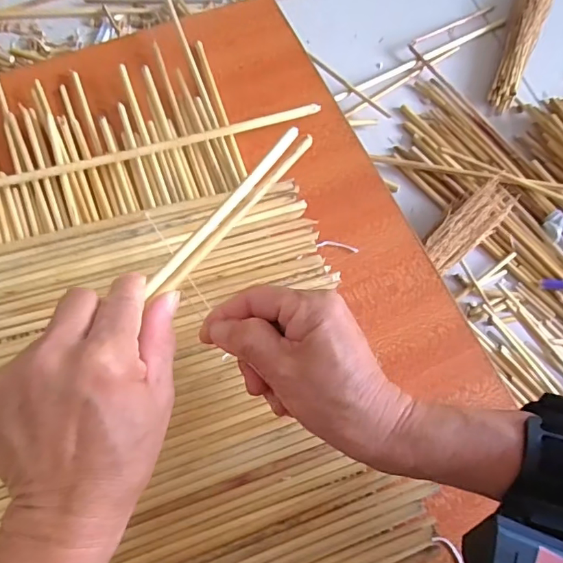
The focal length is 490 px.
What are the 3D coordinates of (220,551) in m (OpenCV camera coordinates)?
(-0.042, 0.188, 0.338)

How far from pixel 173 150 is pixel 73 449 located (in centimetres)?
30.0

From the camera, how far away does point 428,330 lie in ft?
1.372

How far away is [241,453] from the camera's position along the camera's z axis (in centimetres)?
36.2

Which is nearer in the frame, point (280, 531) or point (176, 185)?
point (280, 531)

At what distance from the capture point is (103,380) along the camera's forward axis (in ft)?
0.753

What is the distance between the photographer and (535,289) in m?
0.698

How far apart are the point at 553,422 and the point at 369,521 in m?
0.166

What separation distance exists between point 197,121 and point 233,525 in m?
0.350

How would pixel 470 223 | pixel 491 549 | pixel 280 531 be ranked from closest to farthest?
pixel 491 549, pixel 280 531, pixel 470 223

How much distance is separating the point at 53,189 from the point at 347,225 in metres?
0.263

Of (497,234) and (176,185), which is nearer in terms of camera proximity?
(176,185)

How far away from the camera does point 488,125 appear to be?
0.775m

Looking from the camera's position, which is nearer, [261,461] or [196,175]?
[261,461]

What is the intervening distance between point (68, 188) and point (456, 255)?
19.24 inches

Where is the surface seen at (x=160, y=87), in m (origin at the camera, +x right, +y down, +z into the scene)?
(-0.117, -0.187, 0.479)

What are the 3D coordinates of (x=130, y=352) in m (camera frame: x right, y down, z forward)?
(-0.075, 0.036, 0.245)

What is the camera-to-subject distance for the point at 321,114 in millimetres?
482

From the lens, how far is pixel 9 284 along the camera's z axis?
0.398m

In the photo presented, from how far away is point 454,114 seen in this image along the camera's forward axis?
0.779 m

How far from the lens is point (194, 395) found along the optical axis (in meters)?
0.373

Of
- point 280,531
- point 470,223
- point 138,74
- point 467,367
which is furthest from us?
point 470,223

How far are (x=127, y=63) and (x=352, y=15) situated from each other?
1.703 ft
